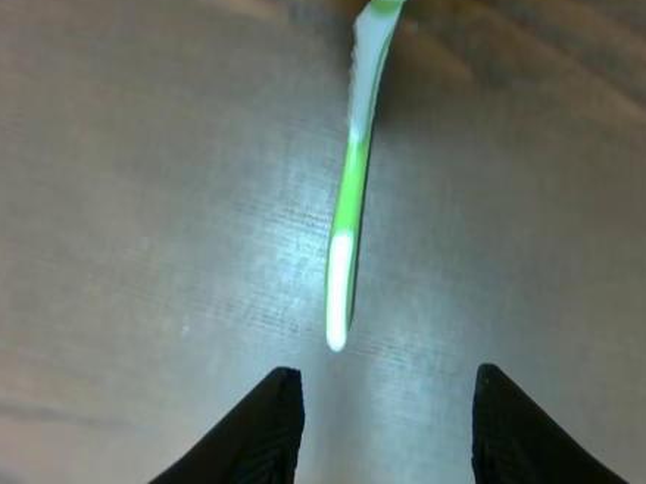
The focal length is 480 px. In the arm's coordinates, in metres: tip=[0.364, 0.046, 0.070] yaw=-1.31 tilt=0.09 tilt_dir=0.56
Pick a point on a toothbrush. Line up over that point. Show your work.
Toothbrush: pixel (375, 25)
Going straight down, the gripper lands at: (377, 233)
Error right in the image ≈ -0.001 m
Error up in the image ≈ 0.069 m
Image right, in the arm's axes = (cos(yaw), sin(yaw)) = (cos(-1.31), sin(-1.31)) = (0.258, -0.966)
Image up, in the arm's axes = (-sin(yaw), cos(yaw)) = (0.966, 0.258)
Move = error right × image right + error up × image up = -0.001 × (0.258, -0.966) + 0.069 × (0.966, 0.258) = (0.066, 0.019) m
Target = tip + move = (0.364, 0.046) + (0.066, 0.019) = (0.430, 0.065) m
Length of the move = √(0.066² + 0.019²) = 0.069 m
Lined up before the move (within 0.02 m)? 0.069 ≥ 0.02, so no
